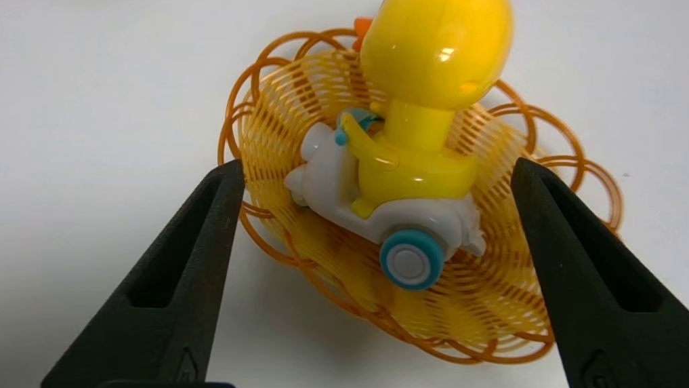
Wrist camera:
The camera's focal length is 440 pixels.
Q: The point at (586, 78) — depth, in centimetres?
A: 26.6 centimetres
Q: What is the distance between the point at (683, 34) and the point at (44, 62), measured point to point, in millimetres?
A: 392 millimetres
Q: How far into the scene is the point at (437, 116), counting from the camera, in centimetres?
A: 17.3 centimetres
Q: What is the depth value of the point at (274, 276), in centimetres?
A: 24.1 centimetres
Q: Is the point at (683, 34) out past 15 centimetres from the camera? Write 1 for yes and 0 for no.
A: 1
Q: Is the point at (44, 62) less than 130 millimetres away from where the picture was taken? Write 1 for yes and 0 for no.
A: 0
